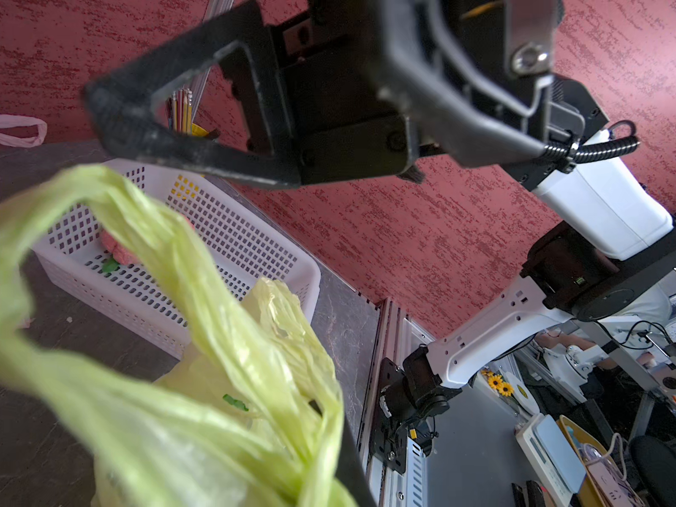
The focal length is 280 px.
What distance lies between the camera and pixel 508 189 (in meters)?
0.65

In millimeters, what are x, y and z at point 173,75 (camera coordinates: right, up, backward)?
(-45, 45, -75)

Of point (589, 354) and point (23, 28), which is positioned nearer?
point (23, 28)

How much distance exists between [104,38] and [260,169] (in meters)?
0.60

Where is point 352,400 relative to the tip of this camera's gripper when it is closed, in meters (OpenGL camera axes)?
(0.031, -0.199, -0.424)

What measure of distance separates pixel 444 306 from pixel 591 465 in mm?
668

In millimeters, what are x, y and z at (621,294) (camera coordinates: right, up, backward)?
(281, -38, -297)

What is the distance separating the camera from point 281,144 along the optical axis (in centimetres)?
11.5

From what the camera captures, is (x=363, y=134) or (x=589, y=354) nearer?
(x=363, y=134)

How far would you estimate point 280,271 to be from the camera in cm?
53.9

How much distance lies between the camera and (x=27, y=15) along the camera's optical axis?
35.8cm

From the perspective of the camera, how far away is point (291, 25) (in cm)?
11.1

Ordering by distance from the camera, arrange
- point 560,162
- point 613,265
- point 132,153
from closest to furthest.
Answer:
point 132,153
point 560,162
point 613,265

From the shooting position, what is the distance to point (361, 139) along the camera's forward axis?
0.371ft

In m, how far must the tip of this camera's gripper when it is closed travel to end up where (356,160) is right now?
0.09

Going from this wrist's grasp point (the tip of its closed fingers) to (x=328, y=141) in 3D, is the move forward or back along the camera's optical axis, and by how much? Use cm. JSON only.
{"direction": "forward", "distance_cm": 2.3}

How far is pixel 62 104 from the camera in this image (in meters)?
0.47

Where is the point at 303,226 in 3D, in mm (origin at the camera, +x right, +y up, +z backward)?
(-98, 73, -806)

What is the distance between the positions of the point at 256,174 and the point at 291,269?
443 mm

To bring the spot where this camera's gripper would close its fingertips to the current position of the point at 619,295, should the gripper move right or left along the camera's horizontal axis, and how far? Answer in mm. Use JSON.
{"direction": "right", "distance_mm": 285}

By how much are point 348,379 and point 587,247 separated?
16.04 inches

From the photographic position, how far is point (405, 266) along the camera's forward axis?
781 millimetres

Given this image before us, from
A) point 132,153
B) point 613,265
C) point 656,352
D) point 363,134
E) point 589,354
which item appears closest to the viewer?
point 132,153

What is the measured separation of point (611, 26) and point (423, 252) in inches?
19.84

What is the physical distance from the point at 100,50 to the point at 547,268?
75.1 cm

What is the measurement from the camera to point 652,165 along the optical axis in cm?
57.6

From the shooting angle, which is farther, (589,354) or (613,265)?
(589,354)
